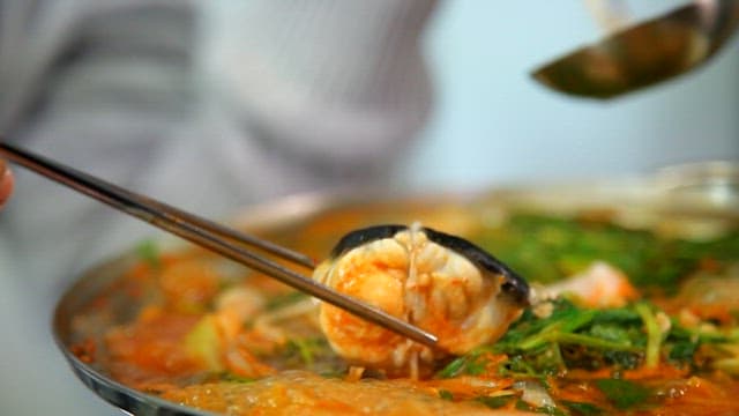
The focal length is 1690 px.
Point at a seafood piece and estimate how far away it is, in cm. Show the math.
Pixel: (417, 294)
Endpoints: (322, 303), (528, 294)
Apparent size = √((528 − 322)² + (303 − 294)²) = 206 px
Physical size ≈ 6.0 cm
Depth = focal length × physical size ÷ apparent size = 1690 × 6.0 ÷ 206 = 49.2 cm
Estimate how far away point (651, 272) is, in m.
0.602
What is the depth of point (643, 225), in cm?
66.5
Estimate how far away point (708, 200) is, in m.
0.672
